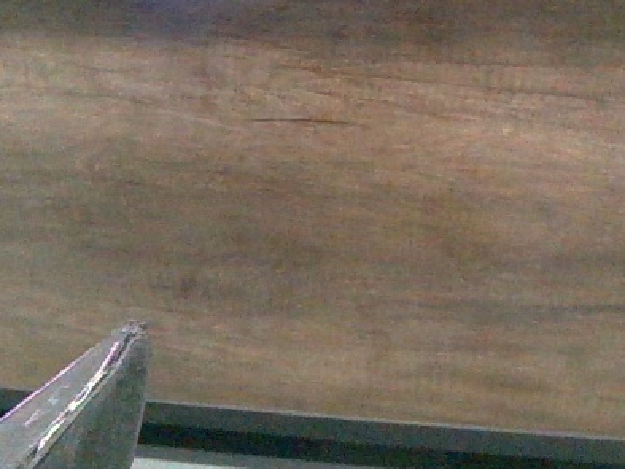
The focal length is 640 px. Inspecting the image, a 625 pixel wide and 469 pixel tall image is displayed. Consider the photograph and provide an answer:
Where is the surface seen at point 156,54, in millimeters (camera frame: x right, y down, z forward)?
(-107, -124, 437)

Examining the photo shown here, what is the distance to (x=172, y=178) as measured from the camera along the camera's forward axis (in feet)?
1.60

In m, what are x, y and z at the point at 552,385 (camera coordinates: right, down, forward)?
(0.211, 0.132, 0.549)

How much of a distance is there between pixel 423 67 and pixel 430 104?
0.03 meters

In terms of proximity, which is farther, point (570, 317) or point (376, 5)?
point (570, 317)

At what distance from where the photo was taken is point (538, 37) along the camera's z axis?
386mm

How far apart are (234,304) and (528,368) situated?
0.26 m

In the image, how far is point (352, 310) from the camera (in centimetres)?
53.1

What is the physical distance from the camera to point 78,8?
1.407 feet

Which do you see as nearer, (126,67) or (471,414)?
(126,67)

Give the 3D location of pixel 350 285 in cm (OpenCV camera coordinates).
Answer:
(3.1, 4.1, 51.5)

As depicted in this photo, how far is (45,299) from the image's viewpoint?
57.5 centimetres

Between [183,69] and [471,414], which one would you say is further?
[471,414]

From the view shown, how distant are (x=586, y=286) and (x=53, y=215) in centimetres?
42.7

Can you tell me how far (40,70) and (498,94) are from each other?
1.056 ft

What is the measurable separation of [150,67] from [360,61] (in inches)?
5.80

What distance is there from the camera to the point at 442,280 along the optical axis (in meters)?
0.50

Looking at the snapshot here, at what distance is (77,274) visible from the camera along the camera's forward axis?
1.819 ft

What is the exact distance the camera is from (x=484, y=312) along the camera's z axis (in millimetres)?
508

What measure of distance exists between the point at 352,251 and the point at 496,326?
0.448ft

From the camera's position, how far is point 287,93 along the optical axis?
436mm
